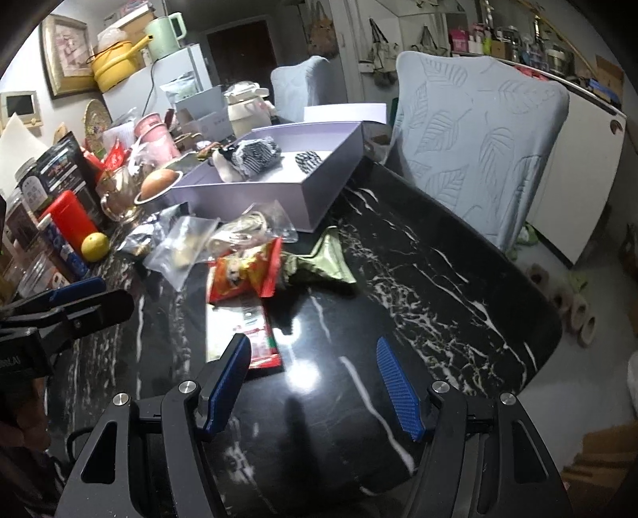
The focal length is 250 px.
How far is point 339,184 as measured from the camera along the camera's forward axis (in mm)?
294

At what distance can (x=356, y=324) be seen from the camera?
0.176 meters

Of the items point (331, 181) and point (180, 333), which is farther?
point (331, 181)

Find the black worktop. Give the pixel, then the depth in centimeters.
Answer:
(418, 278), 19.2 centimeters

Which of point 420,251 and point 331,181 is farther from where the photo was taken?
point 331,181

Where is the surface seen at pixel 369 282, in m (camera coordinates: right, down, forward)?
(0.045, 0.009, 0.199)

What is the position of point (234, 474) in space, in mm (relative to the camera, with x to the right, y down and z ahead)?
(-52, 131, 112)

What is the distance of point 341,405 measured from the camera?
0.454ft

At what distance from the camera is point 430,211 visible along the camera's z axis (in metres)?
0.249

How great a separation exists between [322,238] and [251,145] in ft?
0.780

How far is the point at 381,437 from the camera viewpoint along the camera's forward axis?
11.9 centimetres

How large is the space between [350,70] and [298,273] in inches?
83.37

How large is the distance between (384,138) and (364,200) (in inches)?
85.17

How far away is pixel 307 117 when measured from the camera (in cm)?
56.8

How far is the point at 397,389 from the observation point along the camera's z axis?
0.268 ft

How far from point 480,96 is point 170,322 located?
0.644 m

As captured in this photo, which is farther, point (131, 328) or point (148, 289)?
point (148, 289)

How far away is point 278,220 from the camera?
0.727 feet
